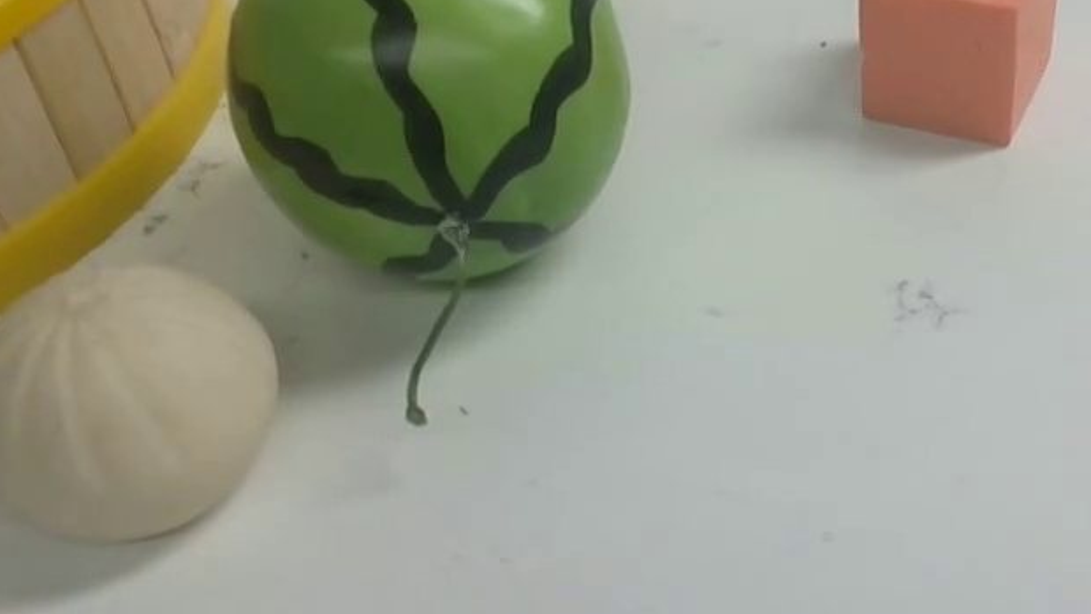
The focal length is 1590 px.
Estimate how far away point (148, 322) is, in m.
0.267
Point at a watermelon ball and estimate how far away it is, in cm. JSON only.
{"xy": [426, 53], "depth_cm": 27.1}
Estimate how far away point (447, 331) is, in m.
0.310
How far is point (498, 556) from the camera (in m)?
0.268
